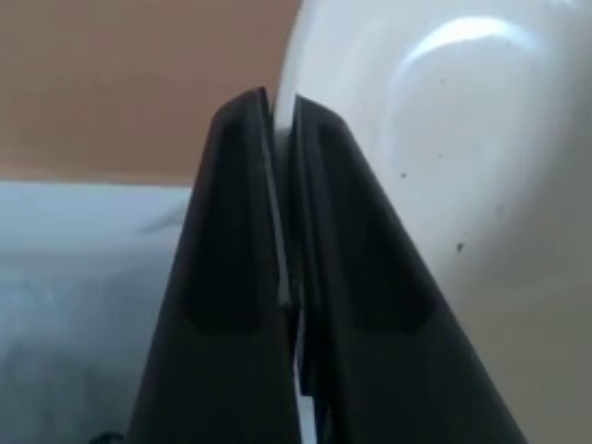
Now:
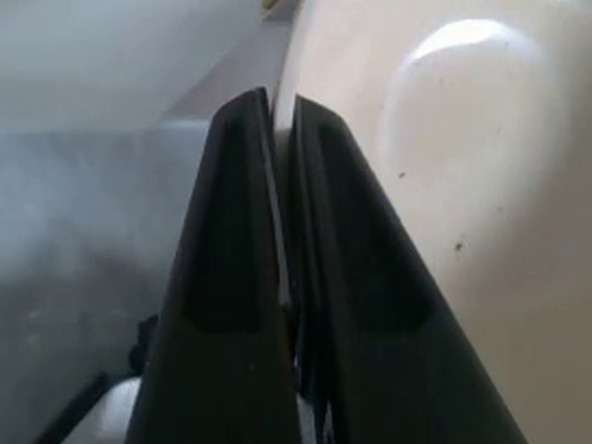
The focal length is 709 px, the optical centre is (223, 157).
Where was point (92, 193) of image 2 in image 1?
[53, 316]
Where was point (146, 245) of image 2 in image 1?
[108, 365]
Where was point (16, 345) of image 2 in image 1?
out of view
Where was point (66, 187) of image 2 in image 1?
[28, 311]
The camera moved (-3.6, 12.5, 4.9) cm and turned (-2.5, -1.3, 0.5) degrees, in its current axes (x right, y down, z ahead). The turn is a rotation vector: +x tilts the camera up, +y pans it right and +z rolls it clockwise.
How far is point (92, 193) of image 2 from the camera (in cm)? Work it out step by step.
In image 1: (53, 316)
Lens distortion: small
With the camera's turn undone = (53, 316) rotated by (2.5, 1.3, -0.5) degrees = (73, 284)
Disparity in y = 284 − 193 = 91 px
Pixels from centre = 284 − 157 = 127 px
Depth = (focal length × move down − pixels from centre × move ahead) ÷ disparity = (709 × 12.5 − 127 × 4.9) ÷ 91 = (8862.5 − 622.3) ÷ 91 = 8240.2 ÷ 91 = 90.6 cm
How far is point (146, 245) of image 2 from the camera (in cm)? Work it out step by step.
In image 1: (108, 365)
Lens distortion: small
With the camera's turn undone = (108, 365) rotated by (2.5, 1.3, -0.5) degrees = (127, 332)
Disparity in y = 332 − 245 = 87 px
Pixels from centre = 332 − 157 = 175 px
Depth = (focal length × move down − pixels from centre × move ahead) ÷ disparity = (709 × 12.5 − 175 × 4.9) ÷ 87 = (8862.5 − 857.5) ÷ 87 = 8005 ÷ 87 = 92.0 cm
